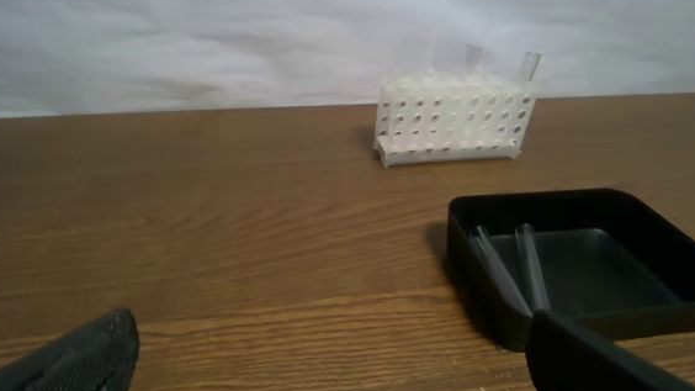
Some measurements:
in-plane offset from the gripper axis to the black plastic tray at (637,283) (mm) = right 253, down 145
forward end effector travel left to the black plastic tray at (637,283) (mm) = 197
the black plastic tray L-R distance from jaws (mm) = right 253
